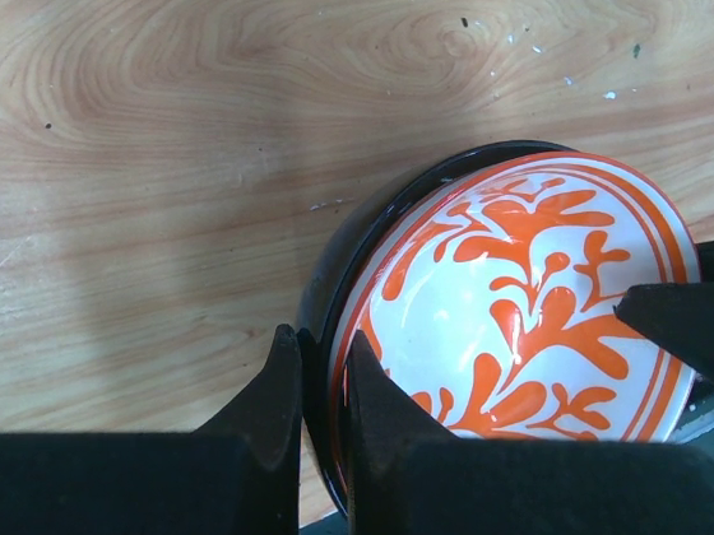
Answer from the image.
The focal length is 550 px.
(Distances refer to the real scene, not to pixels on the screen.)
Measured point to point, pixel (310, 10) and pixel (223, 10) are three centimetres apart.
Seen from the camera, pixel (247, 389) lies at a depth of ten centimetres.
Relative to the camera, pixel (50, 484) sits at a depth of three centimetres.
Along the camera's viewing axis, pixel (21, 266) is fifteen centimetres out.
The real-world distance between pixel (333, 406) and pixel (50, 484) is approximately nine centimetres.
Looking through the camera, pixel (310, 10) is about eighteen centimetres away.
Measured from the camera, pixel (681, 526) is three centimetres away.
